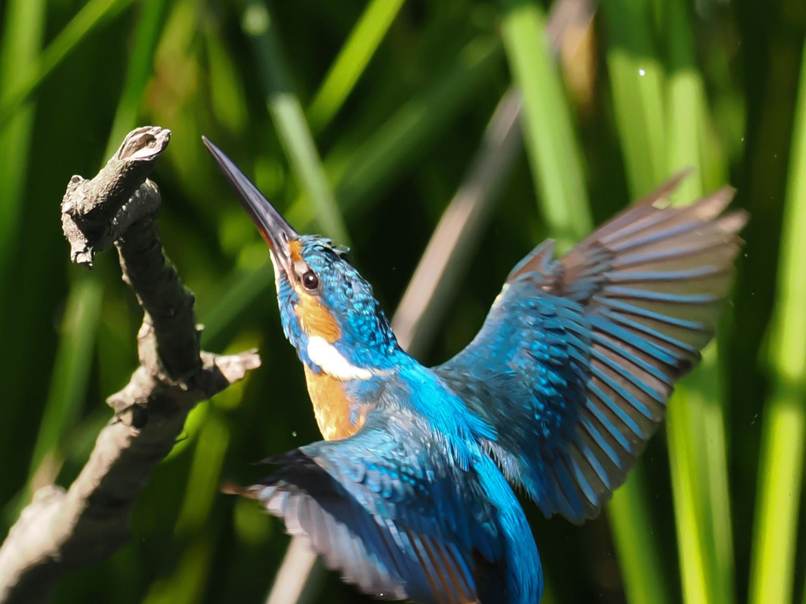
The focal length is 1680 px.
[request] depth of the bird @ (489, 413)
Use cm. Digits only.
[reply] 45.0
